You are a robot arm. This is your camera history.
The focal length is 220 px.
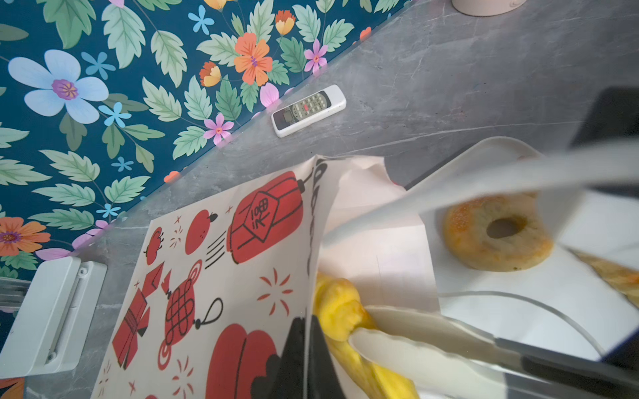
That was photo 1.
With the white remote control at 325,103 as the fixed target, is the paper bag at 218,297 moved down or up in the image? Up.
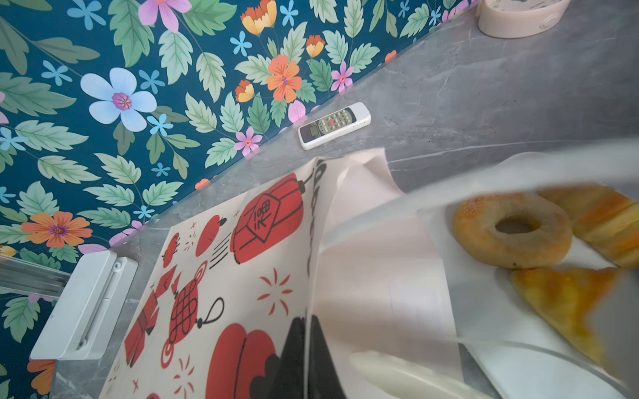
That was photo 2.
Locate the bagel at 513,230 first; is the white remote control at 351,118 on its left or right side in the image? Left.
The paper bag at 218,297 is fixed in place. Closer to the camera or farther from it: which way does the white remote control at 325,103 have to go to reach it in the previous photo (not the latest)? Closer.
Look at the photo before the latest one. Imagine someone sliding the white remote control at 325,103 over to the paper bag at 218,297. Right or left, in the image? Left.
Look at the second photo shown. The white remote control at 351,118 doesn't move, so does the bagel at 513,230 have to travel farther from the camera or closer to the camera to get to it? Farther.
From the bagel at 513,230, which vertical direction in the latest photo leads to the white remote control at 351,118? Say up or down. Up.
